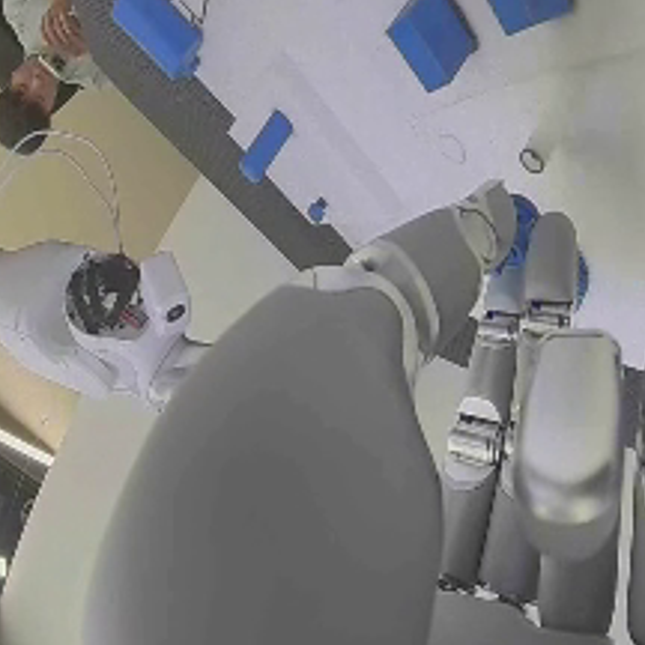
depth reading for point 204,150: 544mm
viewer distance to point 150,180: 1676mm
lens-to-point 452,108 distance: 151mm
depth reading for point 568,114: 109mm
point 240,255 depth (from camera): 1664mm
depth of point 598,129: 103mm
